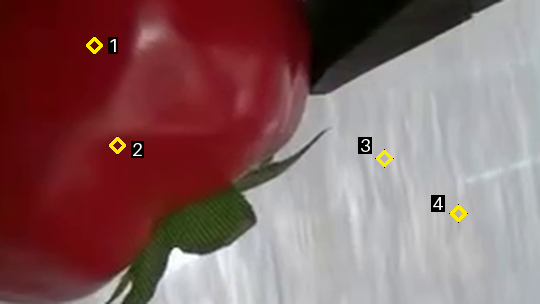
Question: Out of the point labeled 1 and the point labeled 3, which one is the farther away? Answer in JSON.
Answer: {"estimate": "point labeled 3"}

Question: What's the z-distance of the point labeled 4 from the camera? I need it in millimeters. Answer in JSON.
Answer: {"estimate_mm": 163}

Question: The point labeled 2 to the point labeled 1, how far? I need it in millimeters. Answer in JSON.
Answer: {"estimate_mm": 12}

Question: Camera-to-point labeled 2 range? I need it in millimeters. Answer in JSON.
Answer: {"estimate_mm": 75}

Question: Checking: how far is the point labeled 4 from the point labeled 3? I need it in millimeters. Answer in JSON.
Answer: {"estimate_mm": 23}

